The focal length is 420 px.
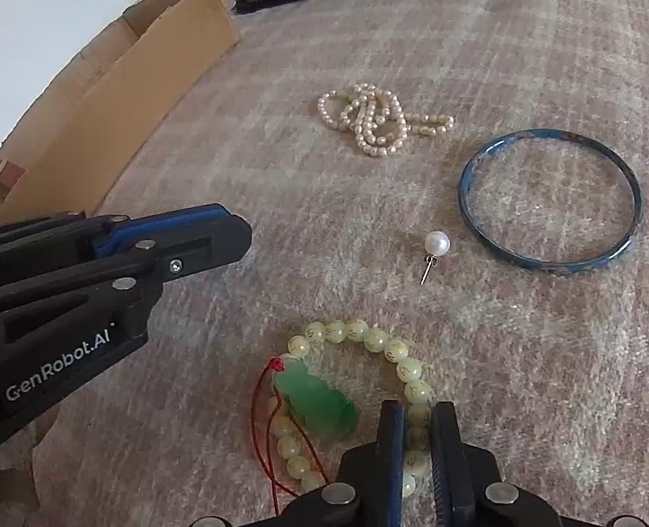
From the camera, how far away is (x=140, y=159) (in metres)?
0.264

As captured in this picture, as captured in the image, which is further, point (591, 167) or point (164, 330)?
point (164, 330)

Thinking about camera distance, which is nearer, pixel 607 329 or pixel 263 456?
pixel 607 329

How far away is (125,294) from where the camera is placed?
103mm

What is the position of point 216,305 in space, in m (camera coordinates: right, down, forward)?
(-0.046, 0.017, 0.170)

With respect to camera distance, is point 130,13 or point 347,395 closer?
point 347,395

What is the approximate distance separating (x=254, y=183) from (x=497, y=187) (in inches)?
4.39

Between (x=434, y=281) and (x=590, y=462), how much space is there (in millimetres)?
78

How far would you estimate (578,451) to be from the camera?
94 mm

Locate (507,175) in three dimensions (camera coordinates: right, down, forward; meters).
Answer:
(0.069, -0.035, 0.147)

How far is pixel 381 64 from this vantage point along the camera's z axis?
0.704 feet

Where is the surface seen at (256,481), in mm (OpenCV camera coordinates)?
(-26, 73, 128)

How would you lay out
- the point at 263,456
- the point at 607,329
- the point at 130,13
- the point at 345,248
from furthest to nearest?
the point at 130,13 > the point at 345,248 > the point at 263,456 > the point at 607,329

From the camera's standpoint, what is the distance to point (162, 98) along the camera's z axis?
269mm

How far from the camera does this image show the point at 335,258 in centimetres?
15.8

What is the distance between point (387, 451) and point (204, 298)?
0.113 m

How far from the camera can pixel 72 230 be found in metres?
0.142

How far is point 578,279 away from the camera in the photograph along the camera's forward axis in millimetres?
118

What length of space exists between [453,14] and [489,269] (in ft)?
0.616

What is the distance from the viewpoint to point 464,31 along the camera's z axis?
8.24 inches

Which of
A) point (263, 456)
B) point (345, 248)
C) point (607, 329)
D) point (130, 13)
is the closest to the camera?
point (607, 329)

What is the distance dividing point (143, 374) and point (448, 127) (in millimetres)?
172

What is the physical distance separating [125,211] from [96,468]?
147 mm
